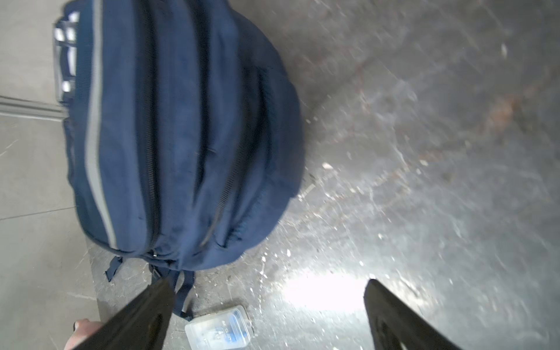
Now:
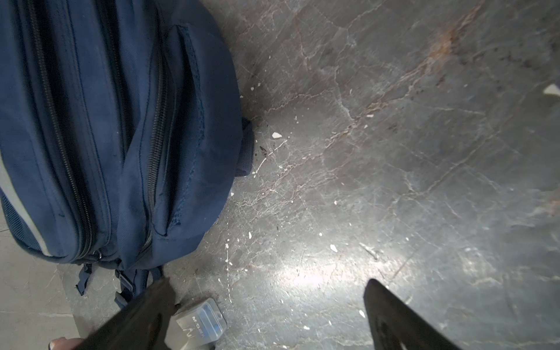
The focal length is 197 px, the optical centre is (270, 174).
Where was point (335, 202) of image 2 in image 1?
[380, 236]
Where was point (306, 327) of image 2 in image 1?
[336, 349]
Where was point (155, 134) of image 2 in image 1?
[233, 161]
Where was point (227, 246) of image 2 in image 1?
[263, 259]
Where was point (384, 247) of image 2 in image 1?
[426, 285]
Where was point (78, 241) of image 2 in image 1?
[146, 240]
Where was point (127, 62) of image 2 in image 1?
[213, 95]
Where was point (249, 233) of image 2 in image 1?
[288, 250]
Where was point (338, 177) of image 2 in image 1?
[385, 213]
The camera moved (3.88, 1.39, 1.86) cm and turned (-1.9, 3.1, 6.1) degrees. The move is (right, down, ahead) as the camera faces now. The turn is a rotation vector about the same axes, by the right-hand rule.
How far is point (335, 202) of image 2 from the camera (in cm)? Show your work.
Same point in image 1: (380, 236)
Lens distortion: small
Without the rotation = (380, 236) rotated by (1.9, -3.1, -6.1) degrees = (371, 216)
Shift in x = 371 - 335 = 36 px
Pixels from centre = 371 - 270 = 101 px
Depth = (focal length * move right - pixels from centre * move ahead) / shift = (197 * 3.88 - 101 * 1.86) / 36 = (764.36 - 187.86) / 36 = 576.5 / 36 = 16.0 cm
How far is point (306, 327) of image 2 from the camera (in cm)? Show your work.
Same point in image 1: (336, 349)
Lens distortion: small, but non-square pixels can throw off triangulation
Estimated depth ~ 19.5 cm
